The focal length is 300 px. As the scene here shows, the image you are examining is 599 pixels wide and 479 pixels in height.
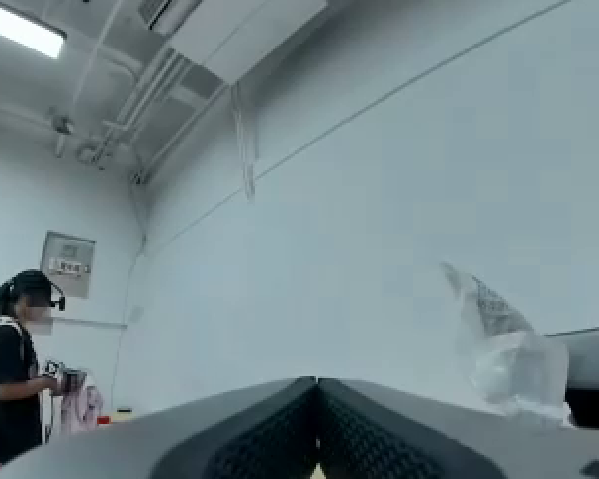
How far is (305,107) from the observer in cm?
170.4

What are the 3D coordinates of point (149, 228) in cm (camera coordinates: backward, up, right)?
(-291.5, 10.6, -154.3)

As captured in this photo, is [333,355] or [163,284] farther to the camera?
[163,284]

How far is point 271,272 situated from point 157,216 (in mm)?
1858

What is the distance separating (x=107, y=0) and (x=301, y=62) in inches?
60.77

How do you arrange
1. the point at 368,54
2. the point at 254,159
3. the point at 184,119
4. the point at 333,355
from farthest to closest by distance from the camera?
the point at 184,119 > the point at 254,159 > the point at 368,54 > the point at 333,355

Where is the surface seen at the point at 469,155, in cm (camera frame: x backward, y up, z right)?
(-98.1, 31.0, 62.4)

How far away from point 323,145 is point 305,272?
65.8 cm

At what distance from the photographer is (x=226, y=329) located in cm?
167.1

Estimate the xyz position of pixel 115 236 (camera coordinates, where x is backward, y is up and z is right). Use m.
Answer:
(-2.798, 0.023, -1.866)

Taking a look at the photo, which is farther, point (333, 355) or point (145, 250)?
point (145, 250)

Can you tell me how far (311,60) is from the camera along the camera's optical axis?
1.799 m

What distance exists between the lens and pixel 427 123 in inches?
44.29

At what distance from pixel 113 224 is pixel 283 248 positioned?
7.345ft

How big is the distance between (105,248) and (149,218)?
0.536 meters

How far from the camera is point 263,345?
4.746ft

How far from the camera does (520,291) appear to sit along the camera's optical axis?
30.52 inches

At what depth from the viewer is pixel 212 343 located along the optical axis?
1.735 m

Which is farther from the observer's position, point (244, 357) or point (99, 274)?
point (99, 274)

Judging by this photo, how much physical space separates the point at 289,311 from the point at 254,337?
282 millimetres

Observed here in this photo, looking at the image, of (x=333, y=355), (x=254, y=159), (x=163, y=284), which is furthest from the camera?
(x=163, y=284)

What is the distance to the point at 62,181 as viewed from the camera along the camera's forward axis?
8.183 ft

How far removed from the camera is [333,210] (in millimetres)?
1357
